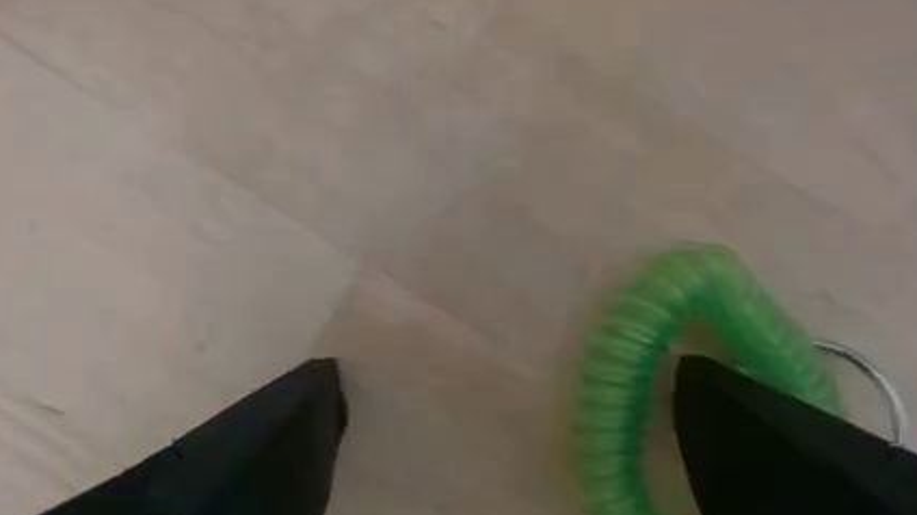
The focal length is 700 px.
Which way must you shift to be aligned with the green keychain located at (x=615, y=392): left or right? Tell me briefly.

From the hand's current position, the green keychain located at (x=615, y=392) is to the right.

Need depth of the green keychain located at (x=615, y=392) from the camera. Tell me briefly.

The range from the camera to the green keychain located at (x=615, y=392) is 10.6 centimetres.

